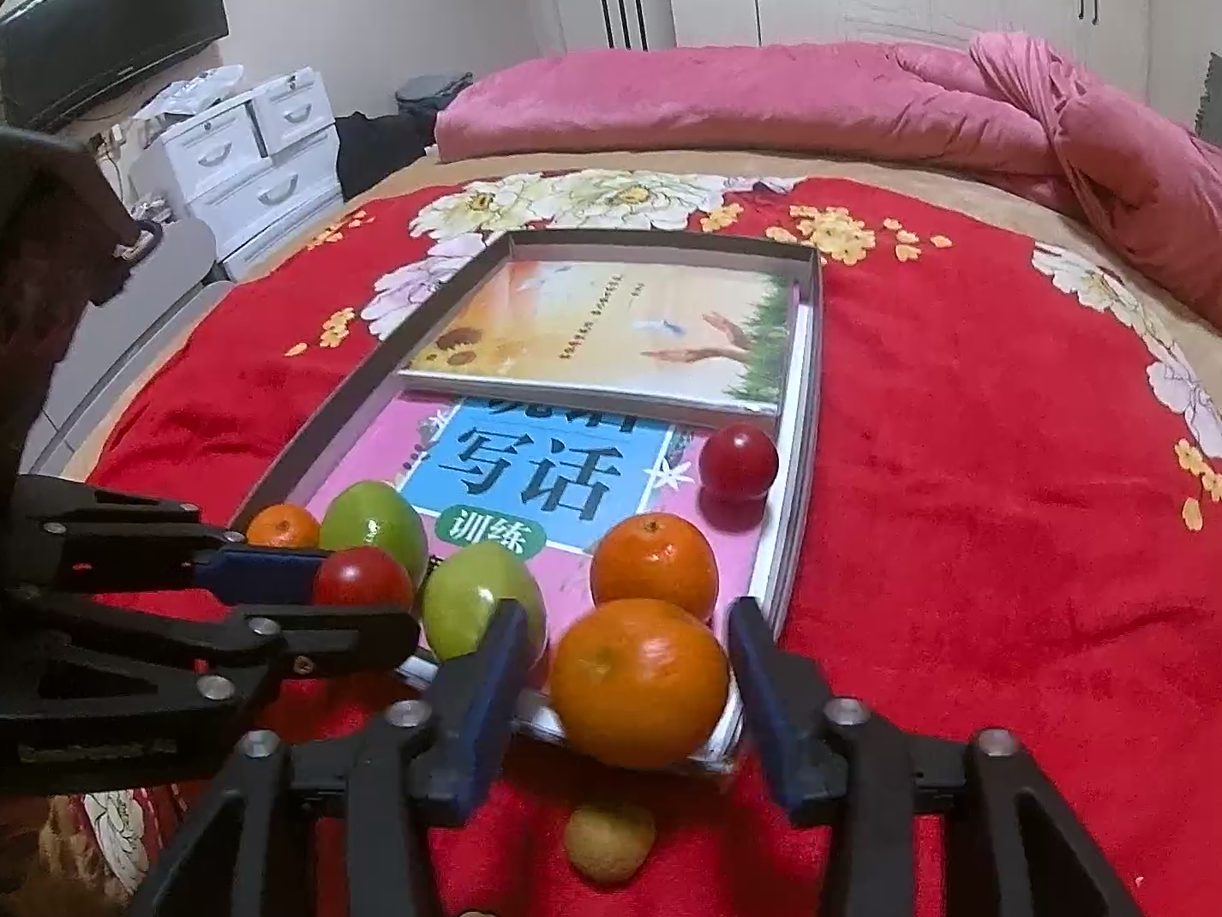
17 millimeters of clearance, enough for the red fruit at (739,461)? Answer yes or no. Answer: No
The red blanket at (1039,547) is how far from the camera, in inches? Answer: Estimated at 6.5 inches.
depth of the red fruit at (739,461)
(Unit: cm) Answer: Close to 18.9 centimeters.
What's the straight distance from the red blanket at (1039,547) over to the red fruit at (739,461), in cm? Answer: I get 13.3 centimeters.
